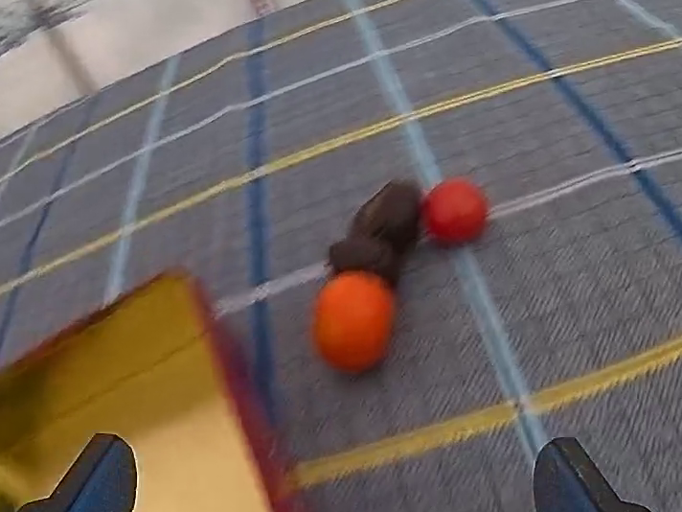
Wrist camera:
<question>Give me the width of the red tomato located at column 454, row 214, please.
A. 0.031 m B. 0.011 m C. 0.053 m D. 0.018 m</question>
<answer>A. 0.031 m</answer>
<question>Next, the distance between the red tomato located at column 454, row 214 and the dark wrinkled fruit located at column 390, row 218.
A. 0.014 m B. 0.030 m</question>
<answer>B. 0.030 m</answer>
